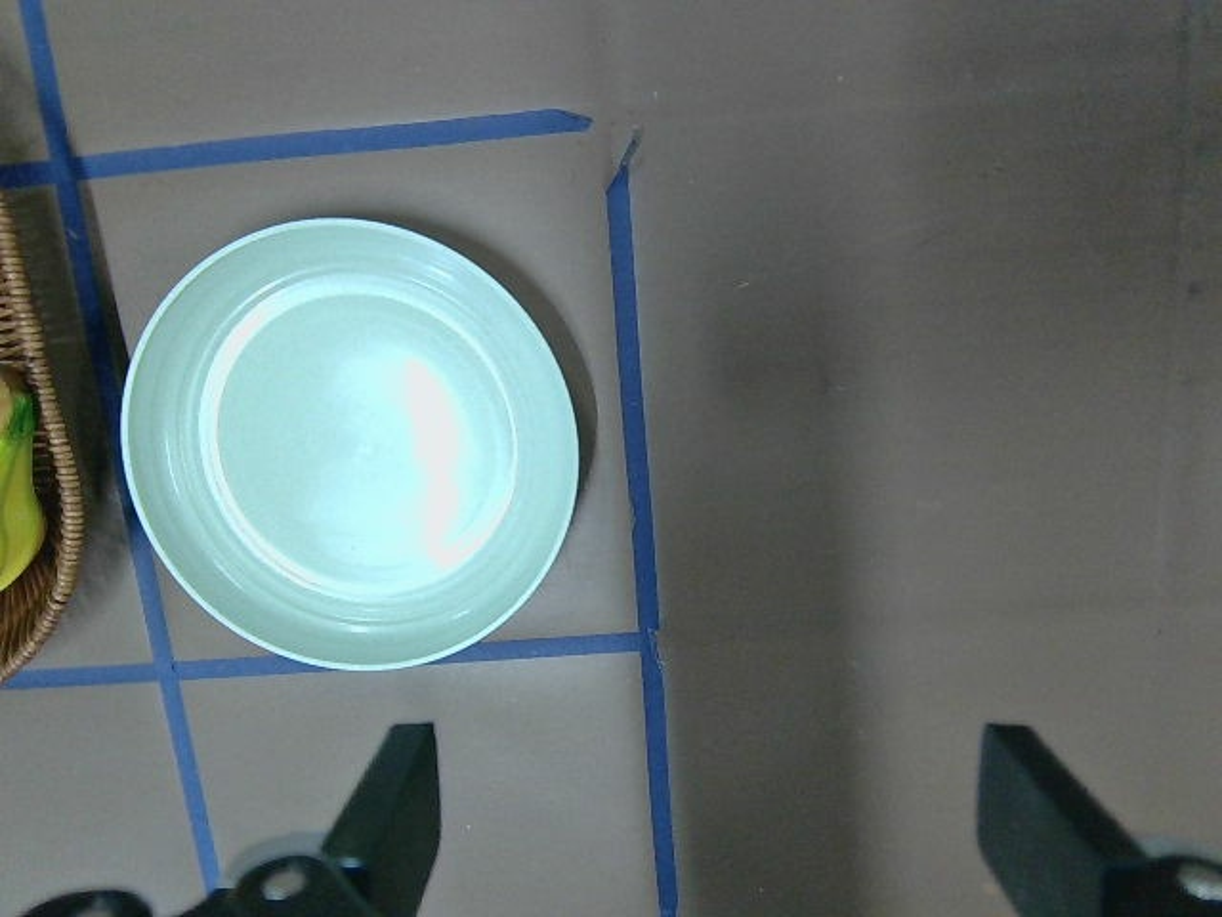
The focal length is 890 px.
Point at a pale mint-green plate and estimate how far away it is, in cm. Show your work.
Location: (350, 430)
Edge pixels: (123, 444), (575, 444)
Apparent size = 575 − 123 = 452 px
True size ≈ 19.7 cm
Depth = focal length × true size / apparent size = 890 × 19.7 / 452 = 38.8 cm
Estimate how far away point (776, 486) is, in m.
0.412
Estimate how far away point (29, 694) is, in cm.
45.0
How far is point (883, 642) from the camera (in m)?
0.430
